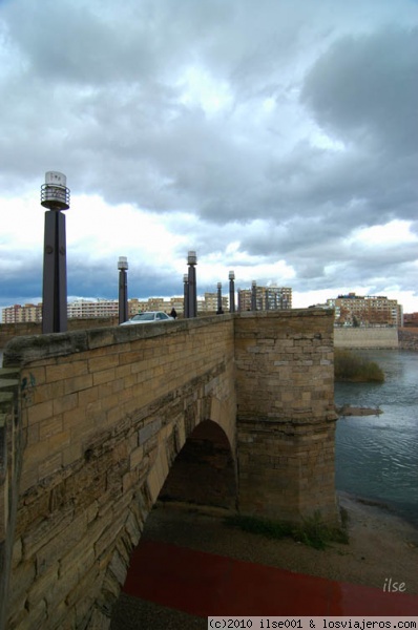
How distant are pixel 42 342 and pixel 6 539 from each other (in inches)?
47.3

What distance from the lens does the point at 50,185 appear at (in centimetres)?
389

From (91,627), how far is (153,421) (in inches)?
81.5

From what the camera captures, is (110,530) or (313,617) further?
(313,617)

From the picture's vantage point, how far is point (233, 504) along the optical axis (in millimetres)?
11094

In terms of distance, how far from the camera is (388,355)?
63.6 m

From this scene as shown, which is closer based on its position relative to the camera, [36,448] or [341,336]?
[36,448]

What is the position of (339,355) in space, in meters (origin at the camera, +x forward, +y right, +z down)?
(39.59, 13.74, 4.25)

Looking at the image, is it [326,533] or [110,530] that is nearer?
[110,530]

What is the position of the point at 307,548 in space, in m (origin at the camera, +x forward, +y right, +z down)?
(9.85, 2.57, 6.11)

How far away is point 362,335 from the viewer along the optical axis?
236 ft

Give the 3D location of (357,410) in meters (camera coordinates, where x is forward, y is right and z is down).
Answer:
(26.44, 10.43, 6.67)

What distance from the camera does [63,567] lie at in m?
2.92

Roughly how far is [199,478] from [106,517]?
8.31m

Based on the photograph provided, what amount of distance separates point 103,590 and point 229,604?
5.79 metres

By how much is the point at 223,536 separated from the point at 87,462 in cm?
869

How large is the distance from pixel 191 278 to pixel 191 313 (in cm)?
118

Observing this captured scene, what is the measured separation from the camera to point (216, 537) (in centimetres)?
1035

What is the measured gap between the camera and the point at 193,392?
21.7 feet

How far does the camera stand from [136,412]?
4293mm

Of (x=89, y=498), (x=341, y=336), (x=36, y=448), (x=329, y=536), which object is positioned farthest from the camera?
(x=341, y=336)

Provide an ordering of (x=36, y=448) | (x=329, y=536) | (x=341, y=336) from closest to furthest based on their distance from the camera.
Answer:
(x=36, y=448)
(x=329, y=536)
(x=341, y=336)

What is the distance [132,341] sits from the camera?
4250 mm
